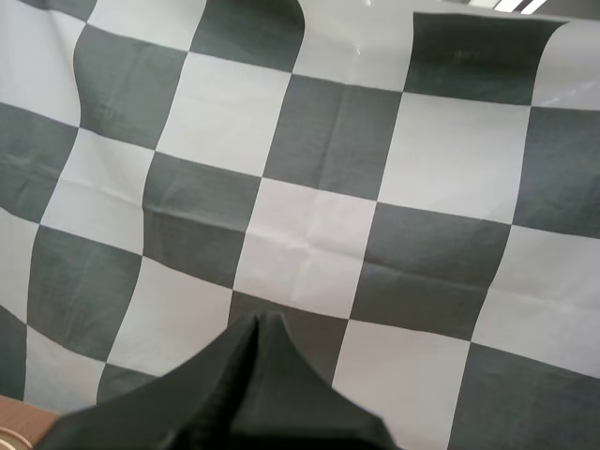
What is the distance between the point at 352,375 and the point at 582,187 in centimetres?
35.8

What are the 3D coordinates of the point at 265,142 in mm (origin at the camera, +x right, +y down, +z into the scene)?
(-50, -118, 498)

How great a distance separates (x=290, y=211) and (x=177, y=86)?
24.9cm

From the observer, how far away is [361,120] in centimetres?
48.6

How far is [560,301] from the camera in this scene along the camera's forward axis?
1.406ft

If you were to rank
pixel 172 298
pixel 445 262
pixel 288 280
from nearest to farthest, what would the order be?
pixel 445 262 < pixel 288 280 < pixel 172 298

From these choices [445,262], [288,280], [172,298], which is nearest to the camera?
[445,262]

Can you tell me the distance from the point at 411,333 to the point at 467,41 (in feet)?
1.267

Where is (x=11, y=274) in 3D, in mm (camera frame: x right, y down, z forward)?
(-447, 70, 553)

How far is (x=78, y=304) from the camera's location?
1.712 ft

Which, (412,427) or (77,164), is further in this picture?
(77,164)

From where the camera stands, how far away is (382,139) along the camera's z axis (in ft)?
1.564

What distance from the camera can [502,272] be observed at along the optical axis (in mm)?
432

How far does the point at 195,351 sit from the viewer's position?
1.674 feet

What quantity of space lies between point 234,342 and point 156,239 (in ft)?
1.525

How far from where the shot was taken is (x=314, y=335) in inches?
18.78

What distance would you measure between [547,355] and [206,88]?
0.565m

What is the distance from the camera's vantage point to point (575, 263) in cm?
42.1

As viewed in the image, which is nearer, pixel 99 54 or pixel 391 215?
pixel 391 215

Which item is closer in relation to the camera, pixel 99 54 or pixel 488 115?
pixel 488 115

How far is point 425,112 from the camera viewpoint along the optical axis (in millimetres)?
473

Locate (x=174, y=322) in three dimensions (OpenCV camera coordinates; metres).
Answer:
(-0.180, 0.133, 0.512)

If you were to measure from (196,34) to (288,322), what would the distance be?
1.431 feet
